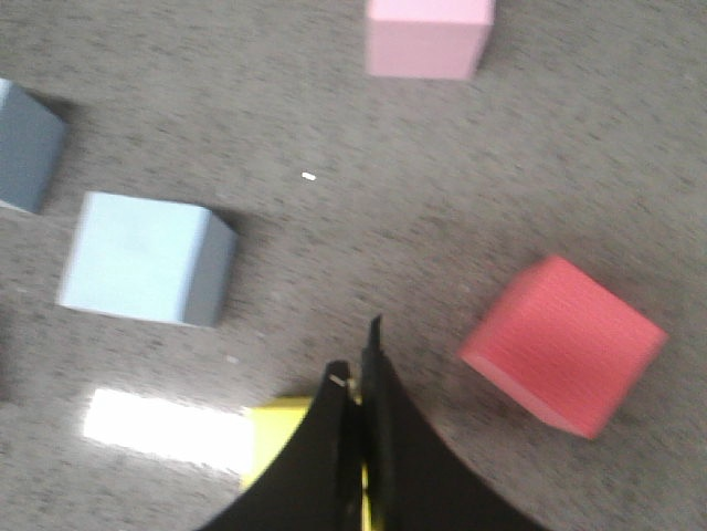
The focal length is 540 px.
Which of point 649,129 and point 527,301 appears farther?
point 649,129

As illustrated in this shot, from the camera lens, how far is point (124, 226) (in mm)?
266

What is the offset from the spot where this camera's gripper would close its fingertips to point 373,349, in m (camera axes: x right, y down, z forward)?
(0.002, -0.011, 0.001)

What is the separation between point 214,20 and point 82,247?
17.7cm

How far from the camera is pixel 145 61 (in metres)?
0.350

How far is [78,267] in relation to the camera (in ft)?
0.862

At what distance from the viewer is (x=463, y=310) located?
0.313m

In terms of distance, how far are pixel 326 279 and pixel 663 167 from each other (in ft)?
0.695

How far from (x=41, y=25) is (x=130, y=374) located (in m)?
0.234

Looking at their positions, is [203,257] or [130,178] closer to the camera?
[203,257]

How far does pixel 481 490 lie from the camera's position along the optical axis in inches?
2.70

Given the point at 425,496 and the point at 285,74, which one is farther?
the point at 285,74

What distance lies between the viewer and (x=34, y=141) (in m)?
0.325

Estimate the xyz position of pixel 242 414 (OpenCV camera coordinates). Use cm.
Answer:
(-6.0, 9.0, 30.6)

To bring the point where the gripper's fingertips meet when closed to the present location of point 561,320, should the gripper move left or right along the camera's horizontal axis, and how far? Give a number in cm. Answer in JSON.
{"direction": "right", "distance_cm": 9.4}

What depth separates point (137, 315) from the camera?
0.257 meters

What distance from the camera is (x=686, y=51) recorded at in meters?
0.343

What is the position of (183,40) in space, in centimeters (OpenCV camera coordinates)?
(-10.7, -13.6, 35.2)

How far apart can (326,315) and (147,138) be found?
0.515 ft

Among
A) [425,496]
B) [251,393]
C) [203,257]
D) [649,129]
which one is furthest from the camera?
[649,129]

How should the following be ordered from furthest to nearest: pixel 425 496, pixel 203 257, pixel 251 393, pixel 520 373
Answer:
pixel 251 393 > pixel 203 257 > pixel 520 373 > pixel 425 496

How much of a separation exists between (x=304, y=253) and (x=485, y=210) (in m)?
0.111

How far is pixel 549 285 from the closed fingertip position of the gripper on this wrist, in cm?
16.5

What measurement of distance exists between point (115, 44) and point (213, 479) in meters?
0.274

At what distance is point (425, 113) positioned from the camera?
33.8cm

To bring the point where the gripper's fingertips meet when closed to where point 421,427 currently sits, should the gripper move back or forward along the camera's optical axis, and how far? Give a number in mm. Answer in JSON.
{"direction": "back", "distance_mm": 32}

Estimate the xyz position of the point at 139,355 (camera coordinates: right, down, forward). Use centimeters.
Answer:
(-12.1, 5.9, 31.4)
